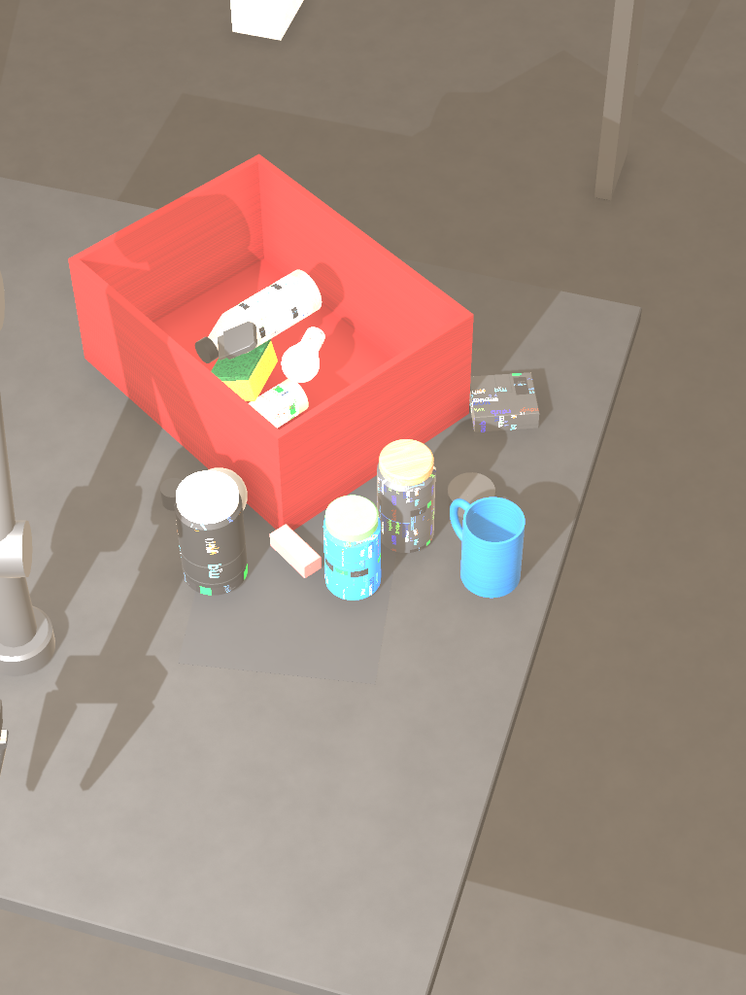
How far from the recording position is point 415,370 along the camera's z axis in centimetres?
222.5

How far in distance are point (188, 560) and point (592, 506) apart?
1331 millimetres

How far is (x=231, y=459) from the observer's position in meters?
2.240

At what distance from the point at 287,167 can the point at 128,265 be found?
1623mm

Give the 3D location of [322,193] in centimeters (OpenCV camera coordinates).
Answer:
(-10.5, -62.2, 389.0)

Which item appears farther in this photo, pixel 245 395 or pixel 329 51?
pixel 329 51

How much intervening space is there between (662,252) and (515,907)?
1.495 m

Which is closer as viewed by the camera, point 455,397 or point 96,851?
point 96,851

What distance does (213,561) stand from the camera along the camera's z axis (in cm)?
212.9

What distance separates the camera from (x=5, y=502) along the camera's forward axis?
6.420ft

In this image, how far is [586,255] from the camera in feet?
12.349

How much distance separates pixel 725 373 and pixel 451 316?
1401 mm

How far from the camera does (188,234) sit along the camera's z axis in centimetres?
242.1

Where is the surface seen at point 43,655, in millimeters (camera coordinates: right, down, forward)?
(-365, 175, 2101)

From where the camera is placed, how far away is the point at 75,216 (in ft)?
8.595

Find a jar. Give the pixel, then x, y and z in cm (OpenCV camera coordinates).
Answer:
[406,496], at (3.8, -0.2, 213.8)

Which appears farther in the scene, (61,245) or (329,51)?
(329,51)

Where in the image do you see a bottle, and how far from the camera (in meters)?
(267, 312), 2.317 meters

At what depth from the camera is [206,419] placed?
7.339 ft
